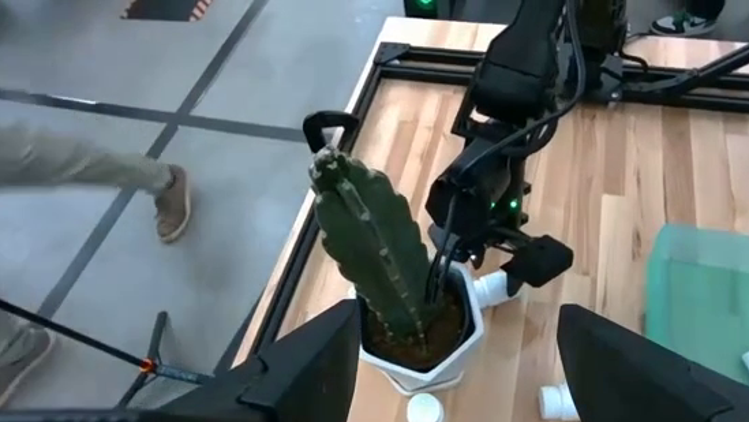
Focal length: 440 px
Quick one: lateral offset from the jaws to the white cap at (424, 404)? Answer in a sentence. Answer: Measured sideways from the fingers, the position of the white cap at (424, 404) is 12 mm to the left.
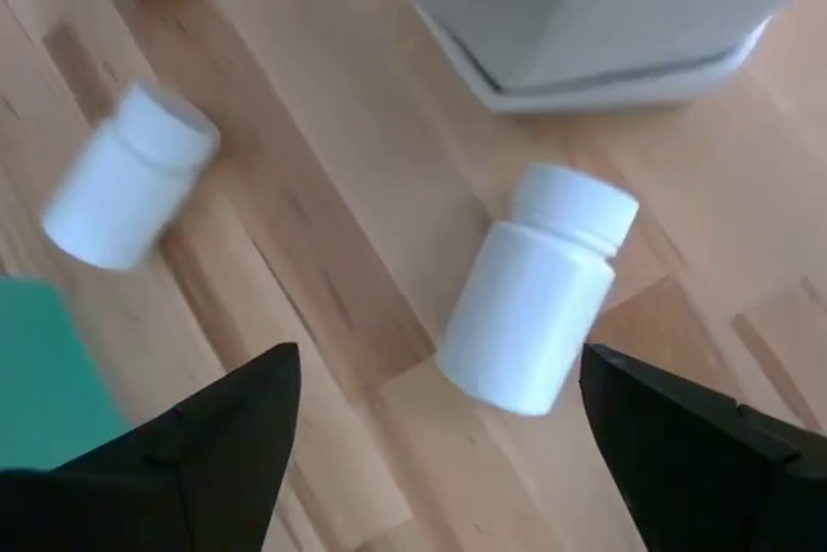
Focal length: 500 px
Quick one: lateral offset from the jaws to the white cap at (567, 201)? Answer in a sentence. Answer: Measured sideways from the fingers, the position of the white cap at (567, 201) is 36 mm to the right.
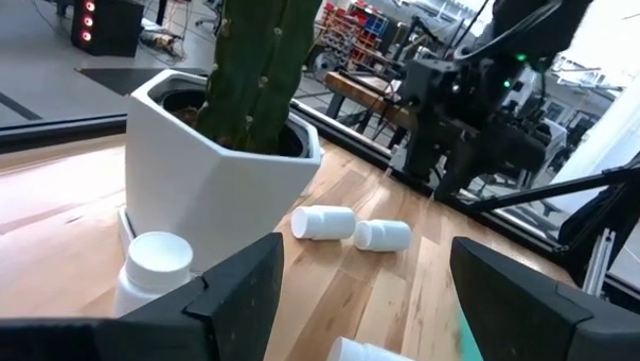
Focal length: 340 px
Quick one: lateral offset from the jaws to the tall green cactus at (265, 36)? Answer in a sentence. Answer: Measured sideways from the fingers, the position of the tall green cactus at (265, 36) is 57 mm to the left.
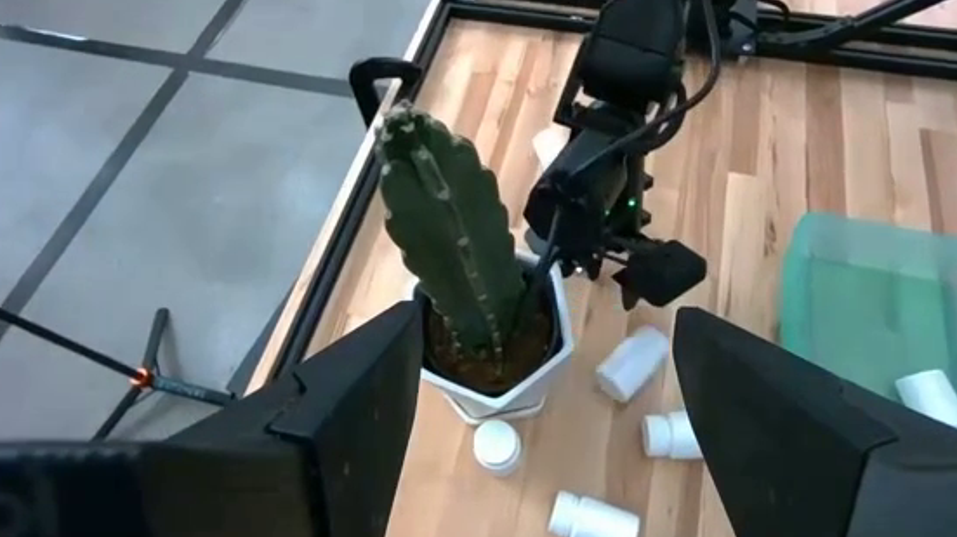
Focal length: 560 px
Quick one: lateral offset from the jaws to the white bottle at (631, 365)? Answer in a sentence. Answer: Measured sideways from the fingers, the position of the white bottle at (631, 365) is 106 mm to the right.
